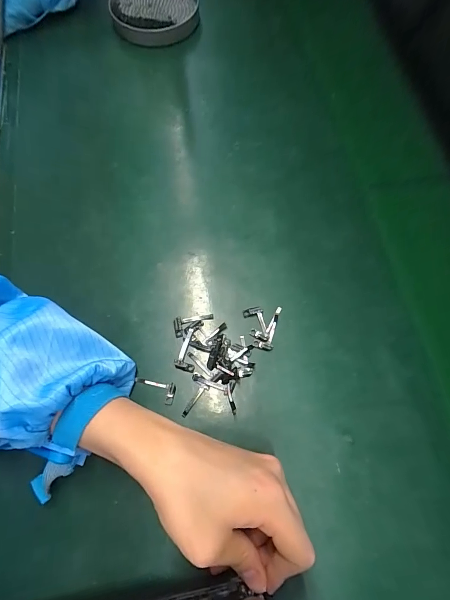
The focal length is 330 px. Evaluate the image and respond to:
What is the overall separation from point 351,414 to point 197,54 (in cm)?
48.1

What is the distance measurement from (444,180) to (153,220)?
0.343 meters

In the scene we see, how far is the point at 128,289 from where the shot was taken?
1.049ft

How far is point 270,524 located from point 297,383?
0.117 metres

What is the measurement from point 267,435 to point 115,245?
233 mm

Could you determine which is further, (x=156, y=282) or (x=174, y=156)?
(x=174, y=156)

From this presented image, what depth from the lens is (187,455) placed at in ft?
0.681

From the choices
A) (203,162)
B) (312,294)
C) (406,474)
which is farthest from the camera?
(203,162)

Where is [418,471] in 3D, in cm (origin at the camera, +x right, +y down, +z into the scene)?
(15.6, 13.8, 25.6)

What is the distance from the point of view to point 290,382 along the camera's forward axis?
0.930 ft

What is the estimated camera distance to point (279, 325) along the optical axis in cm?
29.9

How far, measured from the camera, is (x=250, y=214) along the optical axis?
0.343m

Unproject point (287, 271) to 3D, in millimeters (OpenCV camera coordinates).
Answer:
(61, -29, 322)

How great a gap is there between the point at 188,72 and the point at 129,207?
0.691ft

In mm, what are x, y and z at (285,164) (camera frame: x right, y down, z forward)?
(68, -152, 370)

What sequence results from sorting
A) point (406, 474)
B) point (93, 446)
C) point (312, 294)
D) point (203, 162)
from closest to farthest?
point (93, 446)
point (406, 474)
point (312, 294)
point (203, 162)

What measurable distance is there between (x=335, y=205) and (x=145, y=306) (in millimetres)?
227

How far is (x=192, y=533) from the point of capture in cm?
18.5

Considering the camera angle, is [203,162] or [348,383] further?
[203,162]

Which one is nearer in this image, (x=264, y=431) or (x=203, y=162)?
(x=264, y=431)

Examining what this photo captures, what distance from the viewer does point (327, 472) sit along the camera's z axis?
0.257 metres

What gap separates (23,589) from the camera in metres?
0.231

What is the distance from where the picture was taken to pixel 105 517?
0.247 meters
